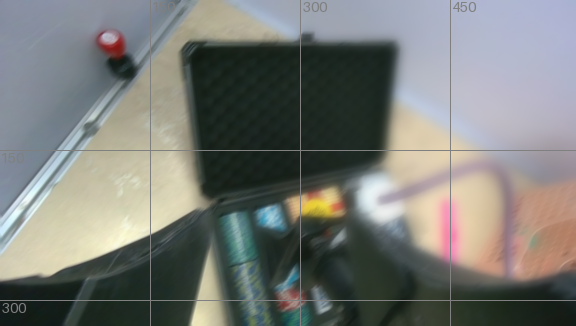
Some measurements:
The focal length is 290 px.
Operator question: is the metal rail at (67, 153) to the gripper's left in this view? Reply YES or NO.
YES
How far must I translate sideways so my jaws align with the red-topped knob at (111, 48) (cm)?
left by 26.9 centimetres
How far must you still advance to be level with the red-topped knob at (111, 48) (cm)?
around 35.1 centimetres
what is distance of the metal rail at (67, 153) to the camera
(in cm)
around 43.0 centimetres
